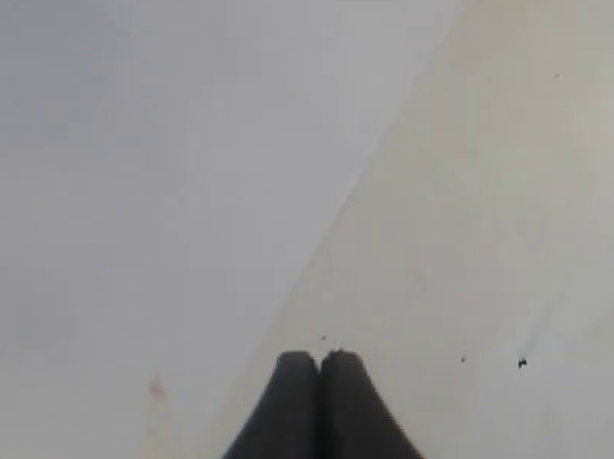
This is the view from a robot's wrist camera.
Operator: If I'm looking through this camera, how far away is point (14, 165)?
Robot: 0.142 m
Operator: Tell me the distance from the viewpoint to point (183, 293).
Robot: 0.161 m
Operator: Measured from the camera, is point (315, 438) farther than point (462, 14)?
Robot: no
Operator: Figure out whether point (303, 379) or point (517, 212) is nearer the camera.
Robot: point (303, 379)
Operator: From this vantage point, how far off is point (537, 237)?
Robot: 0.217 m
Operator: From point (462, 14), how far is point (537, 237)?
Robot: 0.069 m
